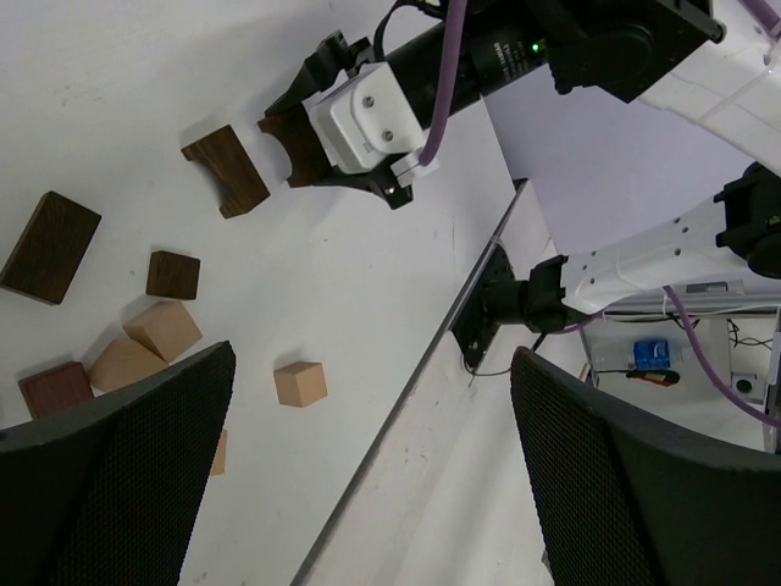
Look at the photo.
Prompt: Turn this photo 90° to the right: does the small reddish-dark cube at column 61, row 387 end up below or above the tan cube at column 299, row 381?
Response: above

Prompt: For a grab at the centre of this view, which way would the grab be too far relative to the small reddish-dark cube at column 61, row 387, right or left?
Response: right

